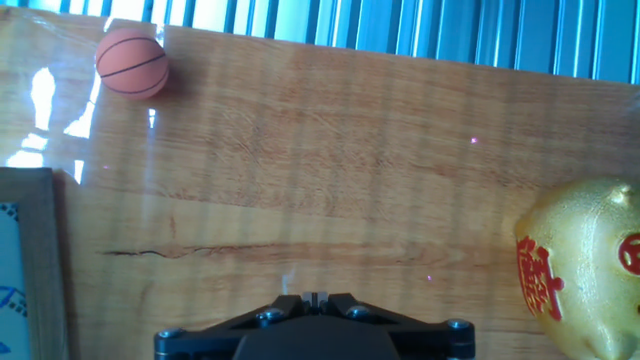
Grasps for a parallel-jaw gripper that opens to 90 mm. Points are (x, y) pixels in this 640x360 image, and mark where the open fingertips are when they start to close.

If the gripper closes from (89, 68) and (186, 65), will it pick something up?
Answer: Yes

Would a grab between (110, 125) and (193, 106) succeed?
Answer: No

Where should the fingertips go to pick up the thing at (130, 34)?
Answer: [[110, 103], [167, 35]]

